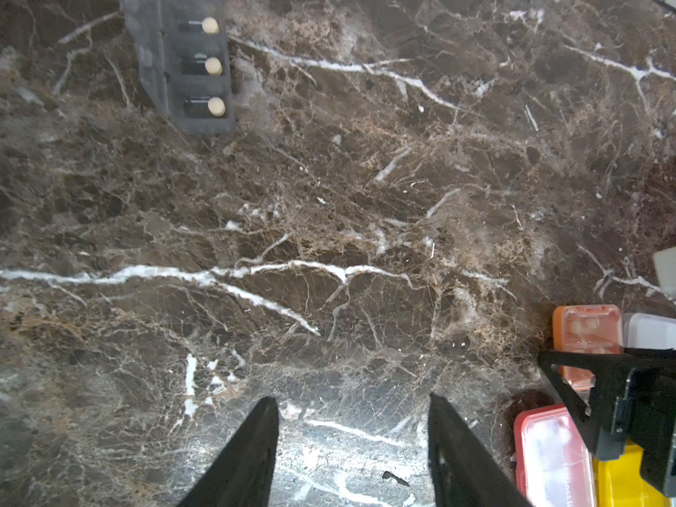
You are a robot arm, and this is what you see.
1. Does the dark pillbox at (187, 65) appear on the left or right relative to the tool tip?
left
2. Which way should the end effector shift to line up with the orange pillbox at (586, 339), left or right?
right
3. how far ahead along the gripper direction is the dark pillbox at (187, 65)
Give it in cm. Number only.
18.5
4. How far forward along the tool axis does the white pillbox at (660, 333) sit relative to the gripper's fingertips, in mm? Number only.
148
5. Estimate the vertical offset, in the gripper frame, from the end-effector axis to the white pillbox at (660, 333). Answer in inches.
down by 3.9
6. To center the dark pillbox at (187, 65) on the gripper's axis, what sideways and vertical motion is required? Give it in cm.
left by 12.2, up by 11.0
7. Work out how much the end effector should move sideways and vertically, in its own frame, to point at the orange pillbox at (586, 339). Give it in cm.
right by 21.1, down by 9.0
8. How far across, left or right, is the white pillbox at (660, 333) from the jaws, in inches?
right by 11.7
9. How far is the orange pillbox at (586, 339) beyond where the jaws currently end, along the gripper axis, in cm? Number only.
13.2
